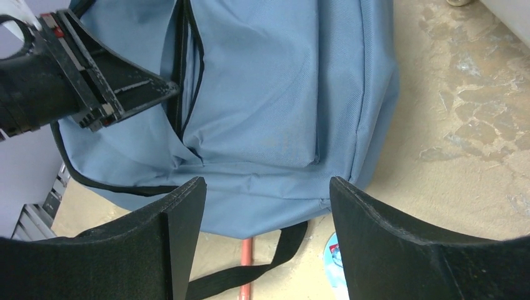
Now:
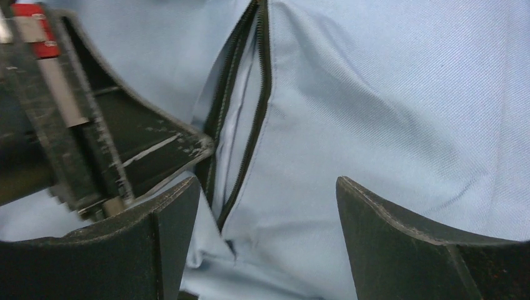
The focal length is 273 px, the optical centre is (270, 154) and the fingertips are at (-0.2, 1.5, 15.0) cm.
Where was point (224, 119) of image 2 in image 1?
[184, 73]
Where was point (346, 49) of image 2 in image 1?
[229, 6]
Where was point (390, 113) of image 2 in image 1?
[257, 35]
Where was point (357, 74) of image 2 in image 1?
[236, 17]
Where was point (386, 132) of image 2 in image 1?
[259, 47]
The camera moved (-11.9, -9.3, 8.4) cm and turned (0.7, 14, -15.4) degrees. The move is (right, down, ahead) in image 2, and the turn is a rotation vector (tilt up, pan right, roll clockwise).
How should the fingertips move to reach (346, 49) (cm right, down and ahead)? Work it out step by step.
Same point in image 1: (229, 6)
Lens distortion: small
Without the rotation = (229, 6) rotated by (-0.7, -14, 15.4) degrees = (202, -12)
Parallax in x = 202 - 346 = -144 px
Pixels from centre = 202 - 270 = -68 px
Depth = (focal length × move right - pixels from centre × move ahead) / parallax = (273 × (-11.9) - (-68) × 8.4) / (-144) = (-3248.7 - (-571.2)) / (-144) = -2677.5 / (-144) = 18.6 cm
Right of the camera = (x - centre x) × depth / focal length = (346 - 270) × 18.6 / 273 = 5.2 cm
Down from the camera = (y - centre y) × depth / focal length = (49 - 154) × 18.6 / 273 = -7.2 cm
Offset = (right, down, depth) - fingertips = (5.2, -7.2, 18.6) - (-0.2, 1.5, 15.0) = (5.4, -8.7, 3.6) cm
Between the fingers? no
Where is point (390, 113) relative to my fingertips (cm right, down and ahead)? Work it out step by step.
Same point in image 1: (257, 35)
Lens distortion: small
Without the rotation = (257, 35) rotated by (-0.7, -14, 15.4) degrees = (222, 27)
Parallax in x = 222 - 390 = -168 px
Pixels from centre = 222 - 270 = -48 px
Depth = (focal length × move right - pixels from centre × move ahead) / parallax = (273 × (-11.9) - (-48) × 8.4) / (-168) = (-3248.7 - (-403.2)) / (-168) = -2845.5 / (-168) = 16.9 cm
Right of the camera = (x - centre x) × depth / focal length = (390 - 270) × 16.9 / 273 = 7.4 cm
Down from the camera = (y - centre y) × depth / focal length = (113 - 154) × 16.9 / 273 = -2.5 cm
Offset = (right, down, depth) - fingertips = (7.4, -2.5, 16.9) - (-0.2, 1.5, 15.0) = (7.6, -4.0, 1.9) cm
Between the fingers? no
